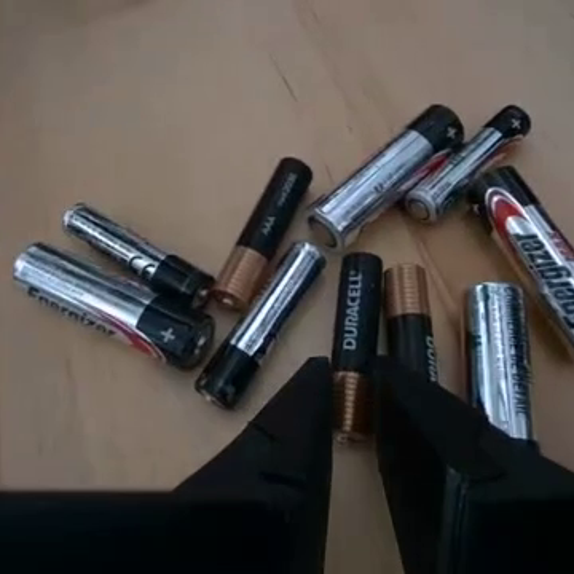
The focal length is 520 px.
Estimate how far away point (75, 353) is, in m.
0.123
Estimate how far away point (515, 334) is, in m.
0.109
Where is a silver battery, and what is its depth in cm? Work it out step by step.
Location: (496, 348)
Endpoints: (468, 364), (529, 359)
Apparent size = sqrt((529 - 468)^2 + (364 - 359)^2) = 61 px
True size: about 1.2 cm
Distance from the camera = focal length * true size / apparent size = 520 * 1.2 / 61 = 10.2 cm
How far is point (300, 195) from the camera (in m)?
0.135
